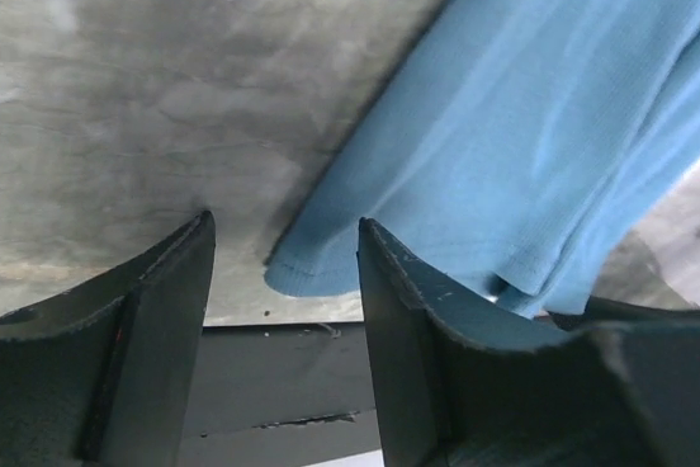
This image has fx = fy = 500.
| fingers to the blue cloth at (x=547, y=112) forward along the tool axis (mm) | 39 |
| fingertip-to-blue cloth lateral offset (mm) | 87 right |
